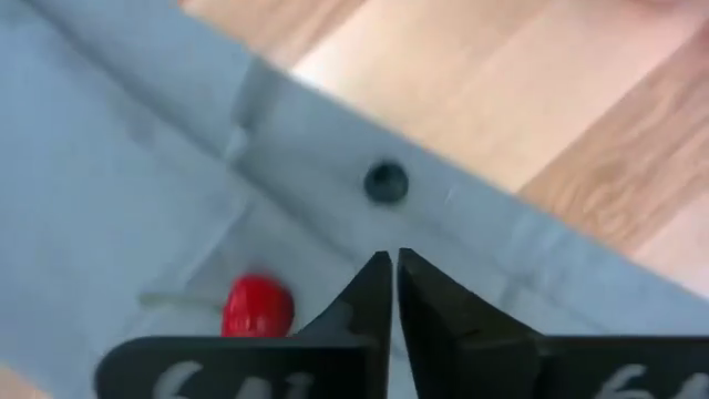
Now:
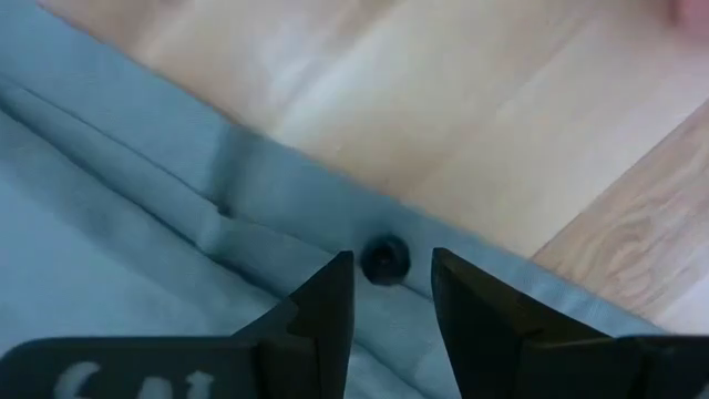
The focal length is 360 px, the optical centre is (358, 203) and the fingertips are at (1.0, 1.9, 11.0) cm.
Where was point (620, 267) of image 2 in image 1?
[597, 206]
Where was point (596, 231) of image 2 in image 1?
[575, 170]
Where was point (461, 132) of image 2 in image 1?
[452, 81]
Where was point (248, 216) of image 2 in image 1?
[269, 138]
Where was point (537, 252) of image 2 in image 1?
[524, 186]
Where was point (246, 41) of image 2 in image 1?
out of view
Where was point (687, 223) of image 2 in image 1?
[654, 167]
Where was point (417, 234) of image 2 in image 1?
[415, 164]
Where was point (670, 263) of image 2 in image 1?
[642, 203]
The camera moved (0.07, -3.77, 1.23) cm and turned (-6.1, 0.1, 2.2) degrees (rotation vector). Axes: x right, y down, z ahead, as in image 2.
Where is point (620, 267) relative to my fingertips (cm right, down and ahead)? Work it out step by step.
Same point in image 1: (597, 206)
Lens distortion: small
Corrected for the turn = (597, 206) rotated by (6.1, -0.1, -2.2) degrees = (597, 158)
Shift in y = 158 - 267 = -109 px
Pixels from centre = 158 - 203 = -45 px
Depth = (focal length * move down - pixels from centre * move ahead) / shift = (360 * (-3.77) - (-45) * 1.23) / (-109) = (-1357.2 - (-55.35)) / (-109) = -1301.85 / (-109) = 11.9 cm
Right of the camera ~ 8.8 cm
Down from the camera ~ 2.2 cm
Offset = (right, down, depth) - fingertips = (8.8, 2.2, 11.9) - (1.0, 1.9, 11.0) = (7.8, 0.3, 0.9) cm
Would closing now pinch that exact spot? no
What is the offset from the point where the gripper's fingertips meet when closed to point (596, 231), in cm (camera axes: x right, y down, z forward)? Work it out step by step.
Same point in image 1: (575, 170)
Lens distortion: small
Corrected for the turn = (575, 170) rotated by (6.1, -0.1, -2.2) degrees = (576, 122)
Shift in y = 122 - 231 = -109 px
Pixels from centre = 122 - 203 = -81 px
Depth = (focal length * move down - pixels from centre * move ahead) / shift = (360 * (-3.77) - (-81) * 1.23) / (-109) = (-1357.2 - (-99.63)) / (-109) = -1257.57 / (-109) = 11.5 cm
Right of the camera = (x - centre x) * depth / focal length = (596 - 358) * 11.5 / 360 = 7.6 cm
Down from the camera = (y - centre y) * depth / focal length = (231 - 203) * 11.5 / 360 = 0.9 cm
Offset = (right, down, depth) - fingertips = (7.6, 0.9, 11.5) - (1.0, 1.9, 11.0) = (6.6, -1.0, 0.5) cm
Would closing now pinch that exact spot? no
